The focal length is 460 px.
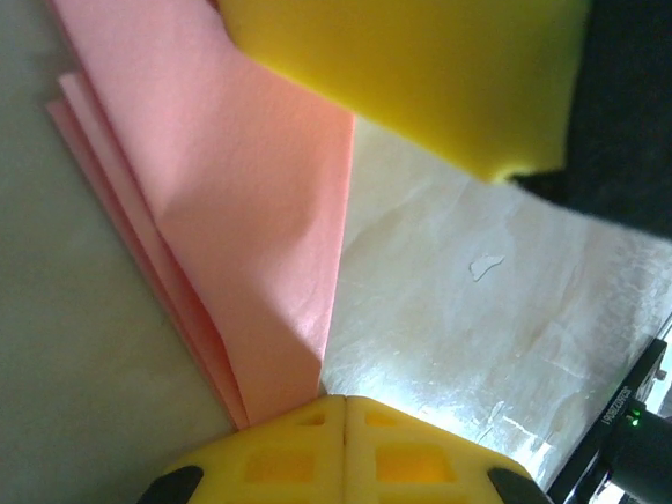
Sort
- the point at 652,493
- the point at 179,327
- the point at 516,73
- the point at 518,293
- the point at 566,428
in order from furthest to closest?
the point at 652,493, the point at 566,428, the point at 518,293, the point at 179,327, the point at 516,73

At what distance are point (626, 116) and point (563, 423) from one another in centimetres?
26.8

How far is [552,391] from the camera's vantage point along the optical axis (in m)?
0.21

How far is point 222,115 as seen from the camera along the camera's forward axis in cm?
5.6

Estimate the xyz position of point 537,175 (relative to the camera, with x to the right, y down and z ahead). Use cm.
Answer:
(1.3, -0.5, 3.0)

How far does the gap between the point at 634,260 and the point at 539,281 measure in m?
0.12

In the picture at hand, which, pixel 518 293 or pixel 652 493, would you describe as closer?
pixel 518 293

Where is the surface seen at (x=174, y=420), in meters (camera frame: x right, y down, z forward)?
(-0.024, 0.025, 0.067)

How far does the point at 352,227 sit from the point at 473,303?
2.23 inches

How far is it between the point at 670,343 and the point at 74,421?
0.56 metres

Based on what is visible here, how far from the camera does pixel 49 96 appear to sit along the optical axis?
0.04 m

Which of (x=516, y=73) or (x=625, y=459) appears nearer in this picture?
(x=516, y=73)

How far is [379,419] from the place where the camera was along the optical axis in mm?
82

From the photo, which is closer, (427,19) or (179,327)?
(427,19)

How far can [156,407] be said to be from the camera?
6.4 centimetres

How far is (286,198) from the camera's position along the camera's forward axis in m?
0.07

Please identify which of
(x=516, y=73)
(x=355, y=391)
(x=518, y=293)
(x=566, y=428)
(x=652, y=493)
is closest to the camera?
(x=516, y=73)

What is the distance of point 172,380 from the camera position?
0.06 metres

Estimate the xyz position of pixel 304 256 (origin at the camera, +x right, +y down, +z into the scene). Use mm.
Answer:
(-5, 1, 72)

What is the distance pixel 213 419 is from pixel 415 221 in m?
0.05

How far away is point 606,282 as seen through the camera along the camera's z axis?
20.9 centimetres

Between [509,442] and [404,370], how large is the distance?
11.0 cm

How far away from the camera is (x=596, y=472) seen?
0.32m
